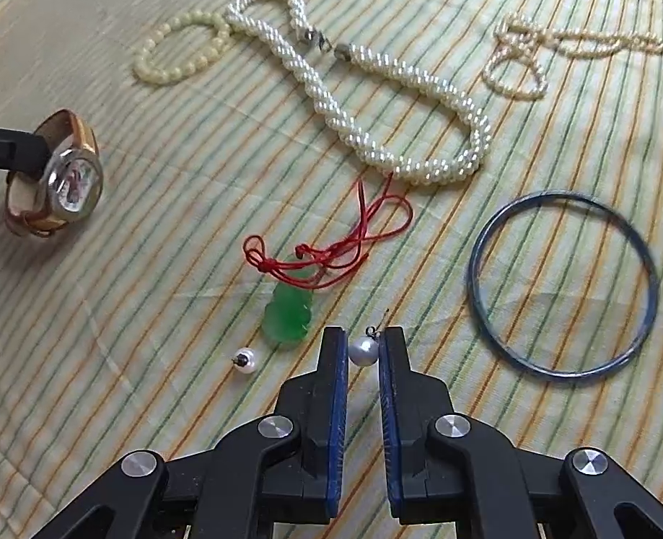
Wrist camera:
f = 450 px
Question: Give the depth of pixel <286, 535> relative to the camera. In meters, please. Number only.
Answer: 0.121

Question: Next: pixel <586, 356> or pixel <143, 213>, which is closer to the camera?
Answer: pixel <586, 356>

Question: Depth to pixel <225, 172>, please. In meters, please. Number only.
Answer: 0.179

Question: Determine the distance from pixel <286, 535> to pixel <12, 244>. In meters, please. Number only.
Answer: 0.190

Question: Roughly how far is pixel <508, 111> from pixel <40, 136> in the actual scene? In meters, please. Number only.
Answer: 0.221

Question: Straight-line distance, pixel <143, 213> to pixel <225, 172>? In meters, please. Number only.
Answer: 0.041

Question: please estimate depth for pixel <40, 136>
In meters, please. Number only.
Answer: 0.180

